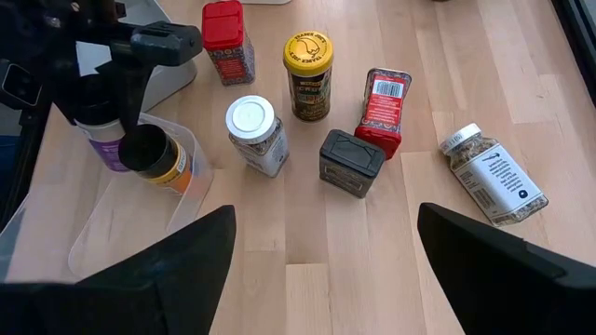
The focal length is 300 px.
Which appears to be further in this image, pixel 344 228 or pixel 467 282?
pixel 344 228

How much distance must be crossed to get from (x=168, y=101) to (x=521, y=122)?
17.92 inches

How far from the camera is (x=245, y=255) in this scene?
0.338 meters

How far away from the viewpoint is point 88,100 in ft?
0.845

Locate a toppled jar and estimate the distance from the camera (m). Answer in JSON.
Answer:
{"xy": [490, 174], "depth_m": 0.305}

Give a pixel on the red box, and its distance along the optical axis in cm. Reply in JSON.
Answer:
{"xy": [384, 110], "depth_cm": 31.1}

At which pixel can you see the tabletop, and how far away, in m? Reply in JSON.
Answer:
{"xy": [391, 270], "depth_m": 0.322}

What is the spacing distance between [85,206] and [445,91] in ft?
1.564

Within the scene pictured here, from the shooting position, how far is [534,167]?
1.140 ft

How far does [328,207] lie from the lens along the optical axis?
1.147 feet

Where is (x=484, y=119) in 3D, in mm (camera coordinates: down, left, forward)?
(-59, -233, 372)

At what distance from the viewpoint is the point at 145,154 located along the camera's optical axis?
0.262m

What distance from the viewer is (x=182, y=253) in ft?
0.227

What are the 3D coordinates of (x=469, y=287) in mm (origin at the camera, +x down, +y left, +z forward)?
(32, -46, 80)

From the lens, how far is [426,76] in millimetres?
398

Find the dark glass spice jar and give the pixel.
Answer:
(309, 75)

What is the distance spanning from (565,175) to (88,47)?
1.970 ft

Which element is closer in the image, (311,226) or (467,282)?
(467,282)

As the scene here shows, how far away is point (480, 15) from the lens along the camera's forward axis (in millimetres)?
425

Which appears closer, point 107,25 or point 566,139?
point 107,25

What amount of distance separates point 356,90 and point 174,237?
358 millimetres
